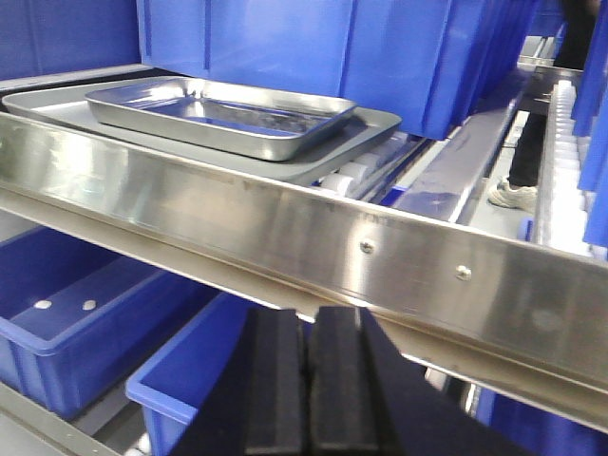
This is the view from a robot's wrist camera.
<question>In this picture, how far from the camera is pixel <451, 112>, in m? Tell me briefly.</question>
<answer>The range from the camera to pixel <451, 112> is 0.496 m.</answer>
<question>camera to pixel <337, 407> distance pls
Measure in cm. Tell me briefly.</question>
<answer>Seen from the camera, pixel <337, 407> lies at a depth of 8.1 cm.</answer>
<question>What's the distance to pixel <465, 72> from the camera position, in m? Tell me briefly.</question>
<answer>The camera is separated from pixel <465, 72> by 0.473 m.</answer>
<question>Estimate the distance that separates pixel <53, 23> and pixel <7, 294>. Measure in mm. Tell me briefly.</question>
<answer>Pixel <53, 23> and pixel <7, 294> sit about 668 mm from each other.</answer>
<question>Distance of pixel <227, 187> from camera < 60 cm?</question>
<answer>yes</answer>
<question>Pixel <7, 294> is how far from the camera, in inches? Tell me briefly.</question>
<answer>Pixel <7, 294> appears at a camera distance of 39.8 in.</answer>
